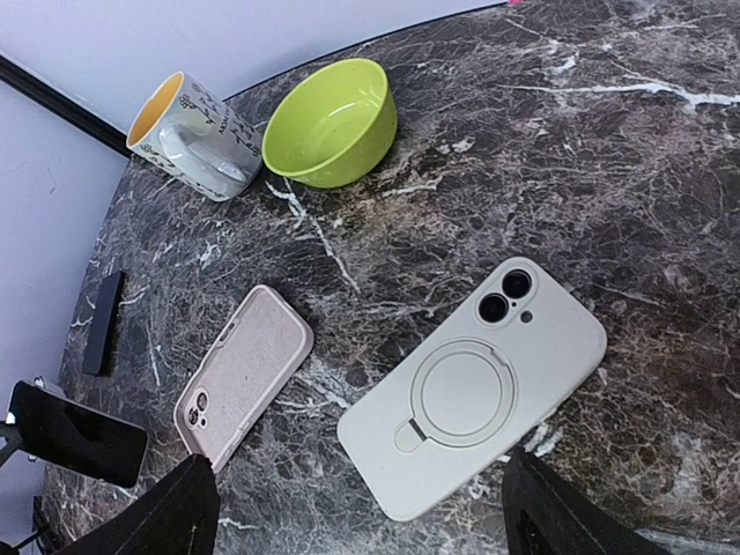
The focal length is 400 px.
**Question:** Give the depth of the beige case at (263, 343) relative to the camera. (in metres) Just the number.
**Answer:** 0.289

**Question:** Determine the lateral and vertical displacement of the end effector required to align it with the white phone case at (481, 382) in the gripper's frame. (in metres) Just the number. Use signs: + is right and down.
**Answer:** [0.062, 0.043]

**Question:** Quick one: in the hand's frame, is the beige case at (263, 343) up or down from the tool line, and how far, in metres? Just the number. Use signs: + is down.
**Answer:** 0.082

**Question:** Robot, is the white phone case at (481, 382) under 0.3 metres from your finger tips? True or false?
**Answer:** True

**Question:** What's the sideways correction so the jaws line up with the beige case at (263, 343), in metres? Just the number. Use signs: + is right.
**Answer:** -0.073

